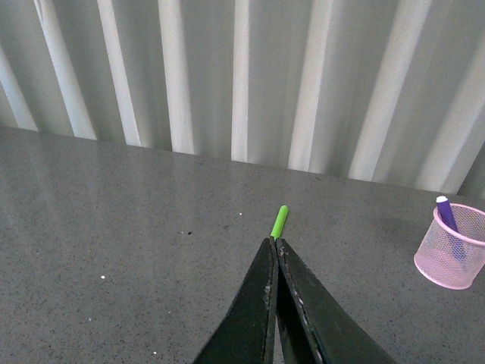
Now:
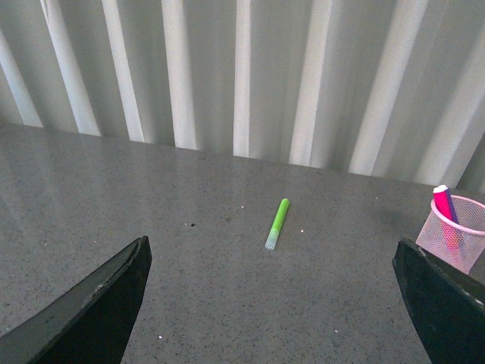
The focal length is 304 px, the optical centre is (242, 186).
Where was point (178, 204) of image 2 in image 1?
[175, 211]
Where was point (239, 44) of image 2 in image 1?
[237, 47]
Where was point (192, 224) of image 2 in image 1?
[189, 232]
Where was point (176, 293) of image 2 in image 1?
[172, 306]
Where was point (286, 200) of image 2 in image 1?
[285, 207]
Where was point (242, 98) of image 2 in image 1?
[241, 102]
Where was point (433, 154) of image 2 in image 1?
[434, 159]
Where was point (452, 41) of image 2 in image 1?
[454, 45]
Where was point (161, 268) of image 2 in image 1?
[156, 278]
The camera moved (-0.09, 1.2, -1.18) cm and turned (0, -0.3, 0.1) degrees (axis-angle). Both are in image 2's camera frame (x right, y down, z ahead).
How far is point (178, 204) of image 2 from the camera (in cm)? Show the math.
In image 1: (175, 211)
Lens distortion: small
With the camera's turn undone = (175, 211) rotated by (0, 0.3, -0.1) degrees = (177, 211)
Parallax in y = 211 - 204 = 7 px, too small to triangulate
Depth by eye: about 57.5 cm
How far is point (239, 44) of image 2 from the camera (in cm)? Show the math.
In image 1: (237, 47)
Lens distortion: small
With the camera's turn undone = (237, 47) rotated by (0, 0.3, -0.1) degrees = (238, 47)
Parallax in y = 47 - 44 = 3 px, too small to triangulate
Depth by eye: about 60.9 cm
